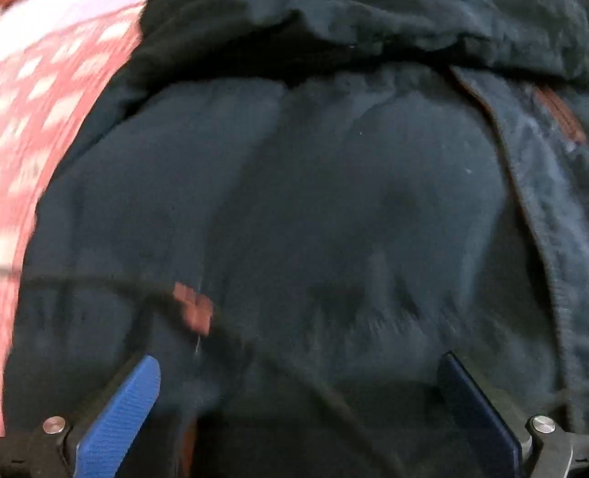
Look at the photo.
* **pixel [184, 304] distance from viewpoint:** 11.9 centimetres
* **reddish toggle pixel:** [194, 308]
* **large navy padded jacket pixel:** [345, 217]
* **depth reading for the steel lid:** Can't see any steel lid
